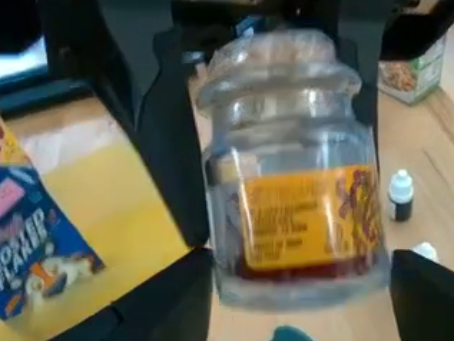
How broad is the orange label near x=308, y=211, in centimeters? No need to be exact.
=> 2
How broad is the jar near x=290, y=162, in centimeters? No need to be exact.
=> 4
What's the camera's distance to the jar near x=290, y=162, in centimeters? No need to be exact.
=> 10
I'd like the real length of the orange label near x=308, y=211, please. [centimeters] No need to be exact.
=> 3
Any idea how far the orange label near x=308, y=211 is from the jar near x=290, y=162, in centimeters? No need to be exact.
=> 1
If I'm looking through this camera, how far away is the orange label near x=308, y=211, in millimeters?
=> 99
